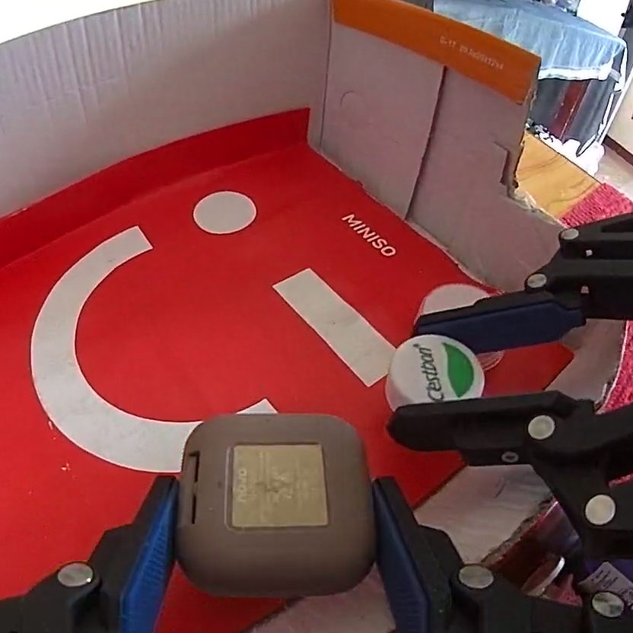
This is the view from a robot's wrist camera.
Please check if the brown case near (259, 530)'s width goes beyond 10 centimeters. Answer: no
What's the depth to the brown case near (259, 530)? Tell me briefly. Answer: Looks like 10.3 centimeters.
